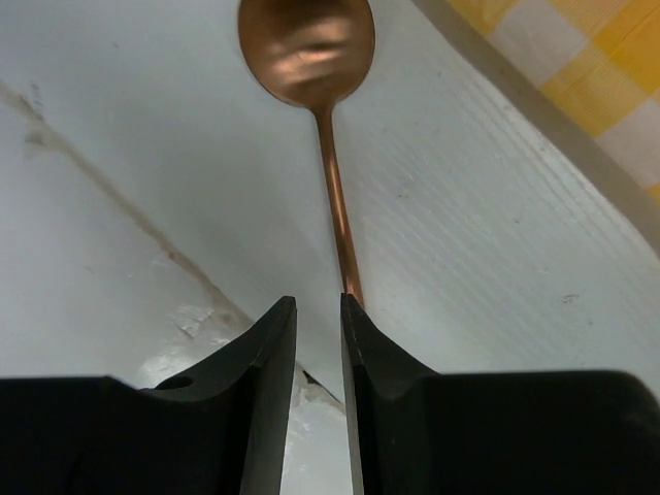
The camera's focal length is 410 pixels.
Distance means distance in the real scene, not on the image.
how far between the spot at pixel (464, 33) and the spot at pixel (276, 340)
A rough figure will do.
=> Somewhere around 13 centimeters.
depth of the spot at pixel (260, 158)
A rough figure will do.
=> 18 centimeters, roughly.
How much distance separates the camera from the spot at pixel (464, 33)? A rough figure will do.
=> Looks like 15 centimeters.
Estimate how far from the lens the spot at pixel (80, 110) is. A rough figure will do.
=> Somewhere near 18 centimeters.
What's farther from the viewpoint: the spot at pixel (137, 212) or the spot at pixel (276, 340)?
=> The spot at pixel (137, 212).
Estimate the distance from the camera to the spot at pixel (351, 189). A rough figure will do.
=> Roughly 17 centimeters.
What is the direct line distance between the spot at pixel (104, 221) and the spot at pixel (80, 110)? A rough figure will do.
=> It comes to 5 centimeters.
